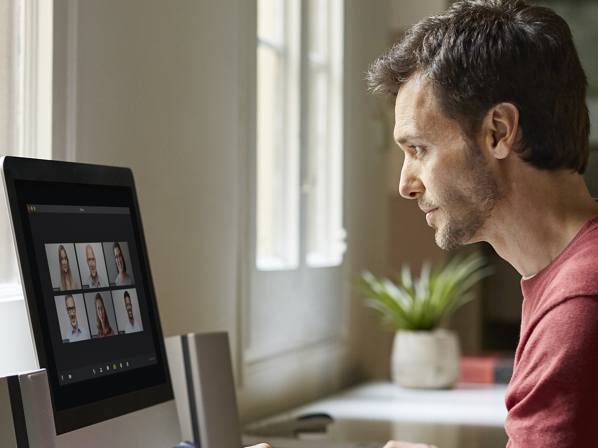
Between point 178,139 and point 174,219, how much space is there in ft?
0.67

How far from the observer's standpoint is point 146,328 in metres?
1.69

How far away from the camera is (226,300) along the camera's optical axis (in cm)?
276

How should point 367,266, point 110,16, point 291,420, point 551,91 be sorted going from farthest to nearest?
point 367,266 → point 291,420 → point 110,16 → point 551,91

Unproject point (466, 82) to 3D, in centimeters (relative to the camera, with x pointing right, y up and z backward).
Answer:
(24, 20, -142)

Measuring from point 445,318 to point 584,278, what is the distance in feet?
10.6

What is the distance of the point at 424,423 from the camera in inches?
112

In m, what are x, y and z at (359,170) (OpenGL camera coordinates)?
(0.25, 0.23, -4.15)

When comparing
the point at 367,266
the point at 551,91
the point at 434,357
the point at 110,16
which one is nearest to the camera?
the point at 551,91

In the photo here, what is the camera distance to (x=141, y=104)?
2.23 meters

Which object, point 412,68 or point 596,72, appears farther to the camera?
point 596,72

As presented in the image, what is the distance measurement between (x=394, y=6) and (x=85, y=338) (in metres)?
3.19

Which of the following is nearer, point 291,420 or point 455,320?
point 291,420

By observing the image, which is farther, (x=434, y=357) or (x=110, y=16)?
(x=434, y=357)

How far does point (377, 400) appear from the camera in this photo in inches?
133

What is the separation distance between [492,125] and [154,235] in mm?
1073

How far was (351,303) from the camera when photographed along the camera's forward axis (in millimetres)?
4109

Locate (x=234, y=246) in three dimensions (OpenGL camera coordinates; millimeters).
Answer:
(-186, -66, -2816)

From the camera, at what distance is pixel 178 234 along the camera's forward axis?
7.93 feet

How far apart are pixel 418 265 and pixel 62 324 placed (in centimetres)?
299

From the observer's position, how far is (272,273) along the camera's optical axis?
322 centimetres

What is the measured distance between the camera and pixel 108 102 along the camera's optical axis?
209cm

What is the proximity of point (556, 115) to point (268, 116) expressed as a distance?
197 centimetres
